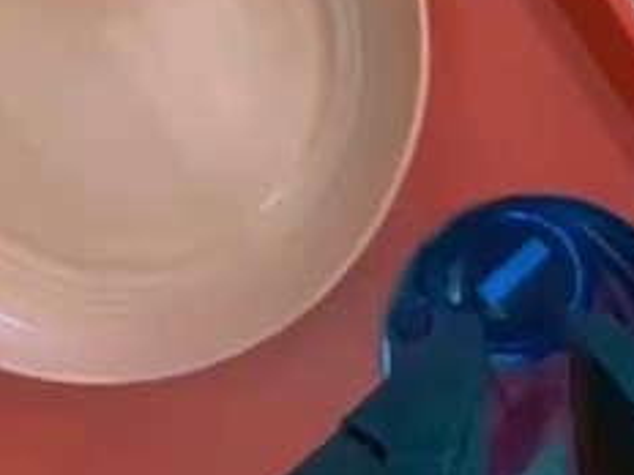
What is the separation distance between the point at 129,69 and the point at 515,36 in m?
0.155

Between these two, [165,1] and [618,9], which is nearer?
[618,9]

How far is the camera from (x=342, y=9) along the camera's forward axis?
344 millimetres

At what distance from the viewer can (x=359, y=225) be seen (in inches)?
13.12

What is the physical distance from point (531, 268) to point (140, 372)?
0.169 metres

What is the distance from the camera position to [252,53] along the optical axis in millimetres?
359

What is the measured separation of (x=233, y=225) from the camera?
367mm

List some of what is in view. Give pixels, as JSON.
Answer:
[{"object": "cup", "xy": [531, 288]}]

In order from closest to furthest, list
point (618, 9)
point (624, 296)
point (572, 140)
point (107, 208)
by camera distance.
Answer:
1. point (624, 296)
2. point (618, 9)
3. point (572, 140)
4. point (107, 208)

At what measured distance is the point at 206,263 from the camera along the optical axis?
370mm

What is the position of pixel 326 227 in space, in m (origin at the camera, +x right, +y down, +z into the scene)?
(0.005, -0.004, 0.346)

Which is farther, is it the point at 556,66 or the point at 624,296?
the point at 556,66

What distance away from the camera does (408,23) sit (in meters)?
0.321

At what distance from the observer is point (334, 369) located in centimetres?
37.8

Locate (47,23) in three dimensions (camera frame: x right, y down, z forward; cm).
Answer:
(-10.6, -8.6, 37.1)

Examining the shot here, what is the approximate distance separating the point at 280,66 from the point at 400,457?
301 millimetres

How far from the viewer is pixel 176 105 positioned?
367 millimetres

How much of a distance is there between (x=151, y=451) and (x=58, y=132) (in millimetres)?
139
